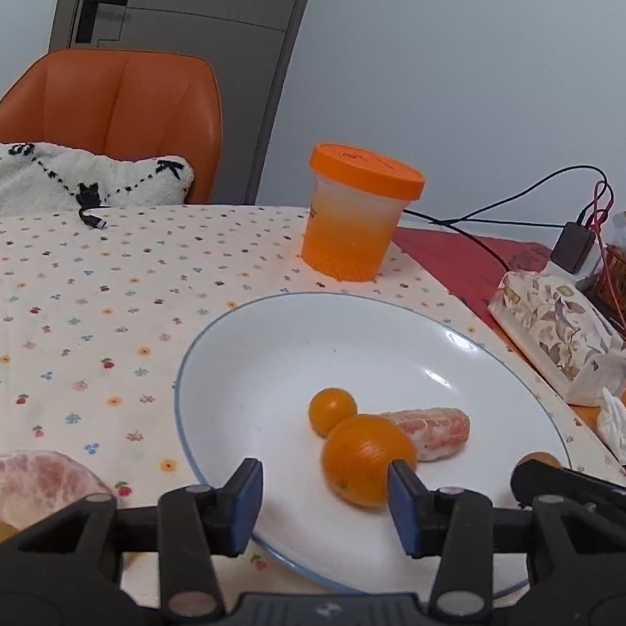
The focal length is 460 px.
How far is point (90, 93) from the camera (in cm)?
66.2
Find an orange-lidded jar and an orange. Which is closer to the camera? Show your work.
Orange-lidded jar: pixel (363, 188), depth: about 34.6 cm
Orange: pixel (360, 449), depth: about 19.1 cm
Depths: 19.1 < 34.6
Answer: orange
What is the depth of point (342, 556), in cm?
18.0
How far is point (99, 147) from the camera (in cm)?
72.1
